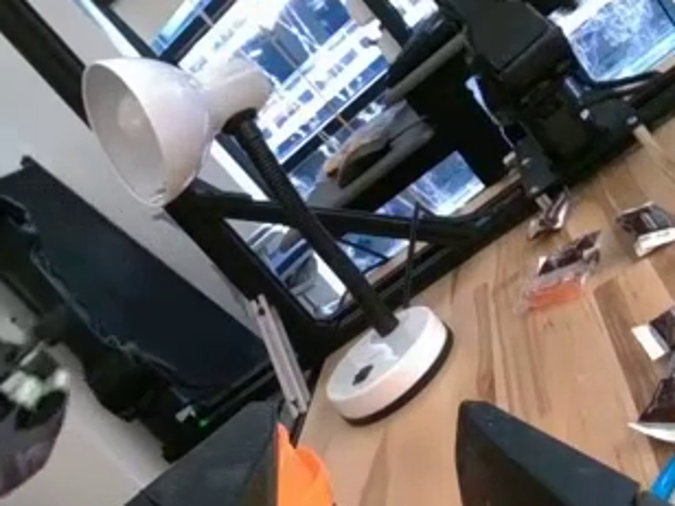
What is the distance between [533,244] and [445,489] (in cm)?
30.3

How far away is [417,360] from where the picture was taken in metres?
0.64

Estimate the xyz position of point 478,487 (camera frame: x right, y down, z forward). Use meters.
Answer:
(0.019, 0.031, 0.095)

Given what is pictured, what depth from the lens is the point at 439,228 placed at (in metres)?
0.81

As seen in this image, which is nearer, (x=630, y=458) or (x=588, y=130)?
(x=630, y=458)

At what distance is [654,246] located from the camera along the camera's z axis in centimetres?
51.6

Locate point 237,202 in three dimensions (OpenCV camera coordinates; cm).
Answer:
(-11.2, -5.5, 80.6)

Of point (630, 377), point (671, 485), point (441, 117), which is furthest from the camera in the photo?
point (441, 117)

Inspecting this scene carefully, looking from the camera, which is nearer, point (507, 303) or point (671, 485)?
point (671, 485)

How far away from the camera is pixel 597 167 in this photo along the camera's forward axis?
2.381 ft

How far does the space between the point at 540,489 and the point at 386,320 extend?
0.63 metres

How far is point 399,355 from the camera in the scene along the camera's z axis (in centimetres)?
65.0

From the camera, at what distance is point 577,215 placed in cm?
67.0

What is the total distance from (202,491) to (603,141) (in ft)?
2.29

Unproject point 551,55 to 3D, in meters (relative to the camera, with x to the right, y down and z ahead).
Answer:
(0.195, -0.180, 0.682)

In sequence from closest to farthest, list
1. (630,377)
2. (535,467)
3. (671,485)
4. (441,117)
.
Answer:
1. (535,467)
2. (671,485)
3. (630,377)
4. (441,117)

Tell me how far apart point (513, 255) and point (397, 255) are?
245 millimetres

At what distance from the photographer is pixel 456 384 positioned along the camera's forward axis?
22.44 inches

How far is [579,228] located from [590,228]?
0.054 ft

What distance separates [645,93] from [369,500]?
0.50 m

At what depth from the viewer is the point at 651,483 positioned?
33.4cm

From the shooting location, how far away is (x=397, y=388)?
63.3 centimetres

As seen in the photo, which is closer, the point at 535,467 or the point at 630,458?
the point at 535,467
